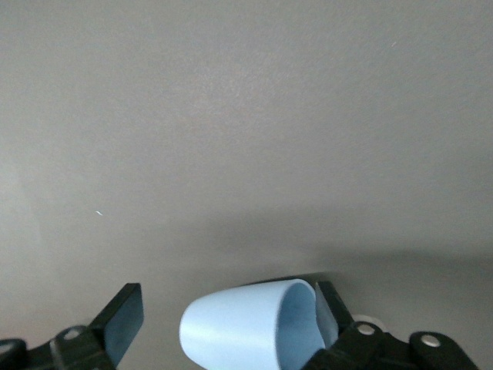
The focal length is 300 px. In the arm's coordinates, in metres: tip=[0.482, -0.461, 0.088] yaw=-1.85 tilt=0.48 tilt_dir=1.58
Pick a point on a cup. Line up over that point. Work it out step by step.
Cup: at (259, 327)
Where the gripper would land: (287, 240)
Offset right in the image ≈ 0.003 m
Offset up in the image ≈ -0.037 m
Image right, in the arm's axes = (cos(yaw), sin(yaw)) = (cos(-1.85), sin(-1.85)) = (-0.276, -0.961)
Image up, in the arm's axes = (-sin(yaw), cos(yaw)) = (0.961, -0.276)
Move = offset right × image right + offset up × image up = 0.003 × (-0.276, -0.961) + (-0.037) × (0.961, -0.276) = (-0.036, 0.007) m
New position = tip + move = (0.482, -0.461) + (-0.036, 0.007) = (0.446, -0.454) m
Distance to move = √((-0.036)² + 0.007²) = 0.037 m
Lined up to begin with (within 0.02 m)? 0.037 ≥ 0.02, so no
